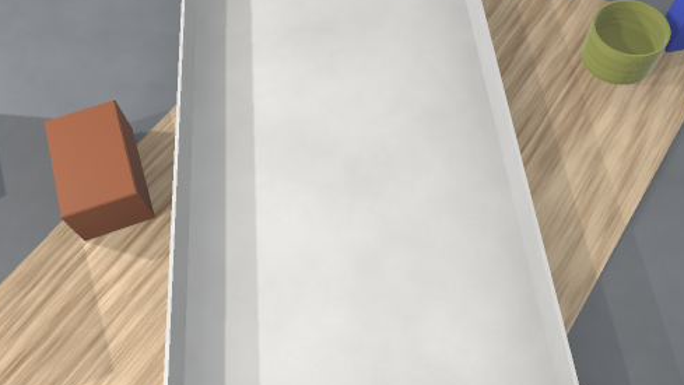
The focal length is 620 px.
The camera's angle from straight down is 29 degrees.
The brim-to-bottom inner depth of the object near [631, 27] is 0.8 inches.
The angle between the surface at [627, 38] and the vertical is 90 degrees.
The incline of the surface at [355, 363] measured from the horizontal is 0 degrees.
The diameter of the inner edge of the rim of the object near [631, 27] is 1.6 inches.
